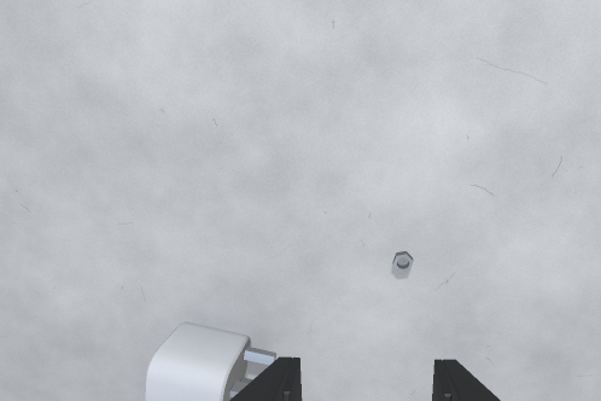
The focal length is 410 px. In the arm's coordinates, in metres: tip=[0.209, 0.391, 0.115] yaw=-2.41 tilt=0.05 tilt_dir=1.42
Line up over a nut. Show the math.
Nut: pixel (406, 266)
Going straight down, the gripper lands at: (375, 250)
Offset right in the picture ≈ 0.017 m
Offset up in the picture ≈ -0.008 m
Picture right, in the arm's axes = (cos(yaw), sin(yaw)) = (cos(-2.41), sin(-2.41)) = (-0.744, -0.668)
Picture up, in the arm's axes = (-sin(yaw), cos(yaw)) = (0.668, -0.744)
Move = offset right * picture right + offset up * picture up = 0.017 * (-0.744, -0.668) + (-0.008) * (0.668, -0.744) = (-0.018, -0.005) m
New position = tip + move = (0.209, 0.391) + (-0.018, -0.005) = (0.191, 0.386) m
Length of the move = sqrt((-0.018)^2 + (-0.005)^2) = 0.019 m
Already lined up (within 0.02 m)? 0.019 < 0.02, so yes
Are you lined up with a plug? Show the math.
Plug: pixel (199, 371)
Going straight down, the gripper lands at: (375, 250)
Offset right in the picture ≈ -0.087 m
Offset up in the picture ≈ -0.052 m
Picture right, in the arm's axes = (cos(yaw), sin(yaw)) = (cos(-2.41), sin(-2.41)) = (-0.744, -0.668)
Picture up, in the arm's axes = (-sin(yaw), cos(yaw)) = (0.668, -0.744)
Move = offset right * picture right + offset up * picture up = -0.087 * (-0.744, -0.668) + (-0.052) * (0.668, -0.744) = (0.030, 0.097) m
New position = tip + move = (0.209, 0.391) + (0.030, 0.097) = (0.239, 0.488) m
Length of the move = sqrt(0.030^2 + 0.097^2) = 0.102 m
Lined up (within 0.02 m)? 0.102 >= 0.02, so no
